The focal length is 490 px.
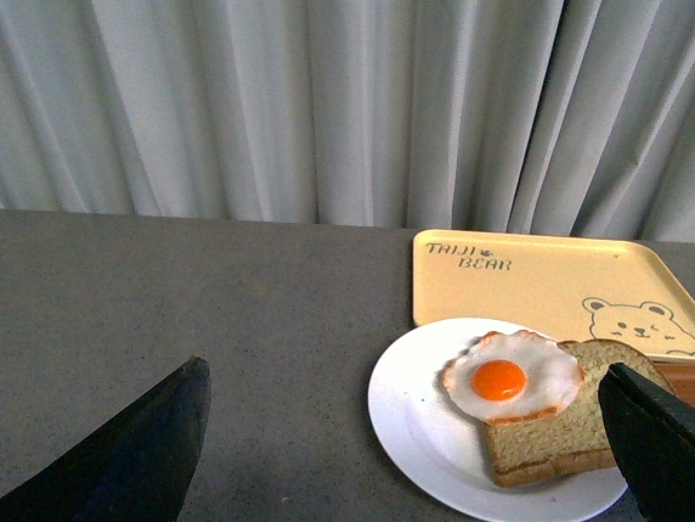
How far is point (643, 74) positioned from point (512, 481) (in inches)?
19.18

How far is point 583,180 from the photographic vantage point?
0.620 metres

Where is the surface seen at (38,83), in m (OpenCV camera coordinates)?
(-0.393, -0.225, 0.625)

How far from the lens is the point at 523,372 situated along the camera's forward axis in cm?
37.7

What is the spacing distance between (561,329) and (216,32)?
0.507 m

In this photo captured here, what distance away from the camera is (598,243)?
63.4 cm

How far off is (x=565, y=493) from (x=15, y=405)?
44.5cm

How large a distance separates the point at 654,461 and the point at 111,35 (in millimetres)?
654

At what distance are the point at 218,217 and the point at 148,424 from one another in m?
0.681

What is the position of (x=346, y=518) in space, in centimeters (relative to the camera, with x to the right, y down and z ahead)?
(0.0, 17.4, 32.2)

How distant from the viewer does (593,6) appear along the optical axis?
1.642 feet

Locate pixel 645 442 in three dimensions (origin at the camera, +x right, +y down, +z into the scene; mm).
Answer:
(52, 32, 82)

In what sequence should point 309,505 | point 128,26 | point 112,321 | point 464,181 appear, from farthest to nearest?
point 464,181
point 128,26
point 112,321
point 309,505

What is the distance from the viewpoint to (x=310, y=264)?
0.621 metres

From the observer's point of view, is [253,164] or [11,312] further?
[253,164]

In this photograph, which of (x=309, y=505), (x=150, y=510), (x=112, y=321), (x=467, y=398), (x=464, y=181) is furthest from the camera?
(x=464, y=181)

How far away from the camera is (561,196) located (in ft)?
2.088

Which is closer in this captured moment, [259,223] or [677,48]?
[677,48]

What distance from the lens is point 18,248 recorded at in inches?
26.12

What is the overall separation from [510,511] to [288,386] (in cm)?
20.8

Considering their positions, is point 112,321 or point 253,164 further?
point 253,164

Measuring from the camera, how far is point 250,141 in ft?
2.077

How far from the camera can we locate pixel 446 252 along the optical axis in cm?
63.3
